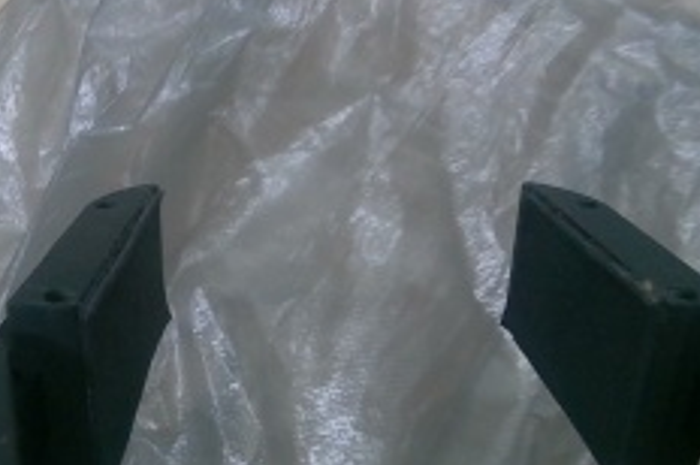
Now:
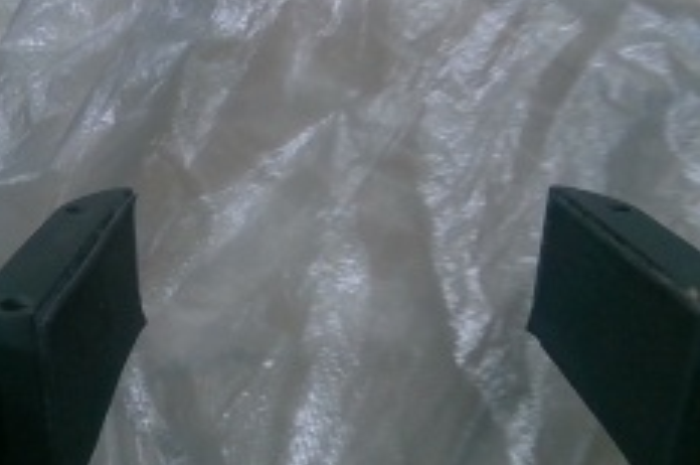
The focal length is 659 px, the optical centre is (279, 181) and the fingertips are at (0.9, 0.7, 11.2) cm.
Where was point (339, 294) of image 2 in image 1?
[375, 236]
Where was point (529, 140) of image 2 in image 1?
[536, 120]
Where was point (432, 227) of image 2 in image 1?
[454, 188]
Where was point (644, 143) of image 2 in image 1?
[637, 123]
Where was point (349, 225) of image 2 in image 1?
[383, 183]
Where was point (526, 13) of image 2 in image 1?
[535, 15]
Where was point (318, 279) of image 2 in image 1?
[356, 224]
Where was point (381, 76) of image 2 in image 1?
[410, 65]
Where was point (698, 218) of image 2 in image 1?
[683, 186]
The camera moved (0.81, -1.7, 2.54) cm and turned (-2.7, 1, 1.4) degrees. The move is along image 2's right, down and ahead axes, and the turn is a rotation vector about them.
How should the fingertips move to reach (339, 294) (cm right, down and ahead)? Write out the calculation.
Same point in image 1: (375, 236)
Lens distortion: small
Corrected for the turn = (375, 236) rotated by (2.7, -1, -1.4) degrees = (364, 203)
Disparity in y = 203 - 294 = -91 px
Pixels from centre = 203 - 181 = 22 px
Depth = (focal length * move down - pixels from centre * move ahead) / disparity = (659 * (-1.7) - 22 * 2.54) / (-91) = (-1120.3 - 55.88) / (-91) = -1176.18 / (-91) = 12.9 cm
Right of the camera = (x - centre x) * depth / focal length = (339 - 279) * 12.9 / 659 = 1.2 cm
Down from the camera = (y - centre y) * depth / focal length = (294 - 181) * 12.9 / 659 = 2.2 cm
Offset = (right, down, depth) - fingertips = (1.2, 2.2, 12.9) - (0.9, 0.7, 11.2) = (0.3, 1.5, 1.7) cm
Between the fingers? no
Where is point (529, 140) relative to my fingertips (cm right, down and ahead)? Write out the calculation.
Same point in image 1: (536, 120)
Lens distortion: small
Corrected for the turn = (536, 120) rotated by (2.7, -1, -1.4) degrees = (522, 83)
Disparity in y = 83 - 140 = -57 px
Pixels from centre = 83 - 181 = -98 px
Depth = (focal length * move down - pixels from centre * move ahead) / disparity = (659 * (-1.7) - (-98) * 2.54) / (-57) = (-1120.3 - (-248.92)) / (-57) = -871.38 / (-57) = 15.3 cm
Right of the camera = (x - centre x) * depth / focal length = (529 - 279) * 15.3 / 659 = 5.8 cm
Down from the camera = (y - centre y) * depth / focal length = (140 - 181) * 15.3 / 659 = -1.0 cm
Offset = (right, down, depth) - fingertips = (5.8, -1.0, 15.3) - (0.9, 0.7, 11.2) = (4.9, -1.7, 4.1) cm
Between the fingers? no
